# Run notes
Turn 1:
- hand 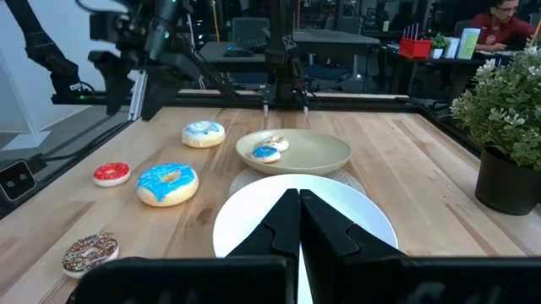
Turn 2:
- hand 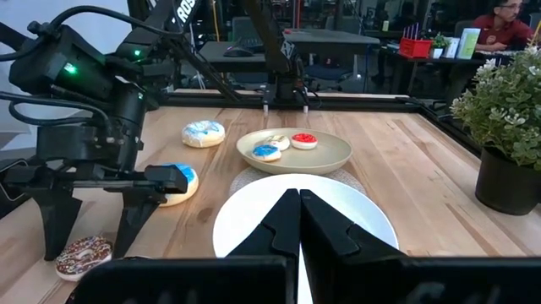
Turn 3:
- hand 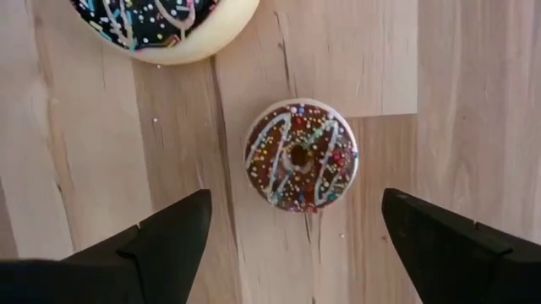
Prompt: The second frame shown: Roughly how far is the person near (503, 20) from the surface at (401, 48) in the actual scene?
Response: 33.9 inches

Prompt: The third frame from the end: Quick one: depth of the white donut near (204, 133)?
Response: 20.7 inches

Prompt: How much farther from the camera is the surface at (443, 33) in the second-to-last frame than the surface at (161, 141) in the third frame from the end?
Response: 76.4 inches

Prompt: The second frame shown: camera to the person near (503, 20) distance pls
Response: 93.0 inches

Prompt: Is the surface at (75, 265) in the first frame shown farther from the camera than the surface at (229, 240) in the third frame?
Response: Yes

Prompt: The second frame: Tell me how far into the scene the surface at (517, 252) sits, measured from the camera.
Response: 12.2 inches

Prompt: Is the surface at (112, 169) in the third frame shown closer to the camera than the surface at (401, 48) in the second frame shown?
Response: Yes

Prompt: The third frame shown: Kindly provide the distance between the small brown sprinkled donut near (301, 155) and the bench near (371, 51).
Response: 2.1 inches

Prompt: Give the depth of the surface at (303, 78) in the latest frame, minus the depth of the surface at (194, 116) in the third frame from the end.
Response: -22.7 inches

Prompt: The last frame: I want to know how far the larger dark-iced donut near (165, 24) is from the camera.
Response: 3.8 inches

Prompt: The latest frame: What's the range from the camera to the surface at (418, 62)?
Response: 4.5 inches

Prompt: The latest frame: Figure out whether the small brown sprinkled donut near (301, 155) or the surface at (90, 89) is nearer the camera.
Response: The small brown sprinkled donut near (301, 155)

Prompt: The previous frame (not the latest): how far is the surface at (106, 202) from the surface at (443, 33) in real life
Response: 118.2 inches

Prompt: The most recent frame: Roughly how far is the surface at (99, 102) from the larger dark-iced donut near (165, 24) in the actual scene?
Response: 2.5 inches

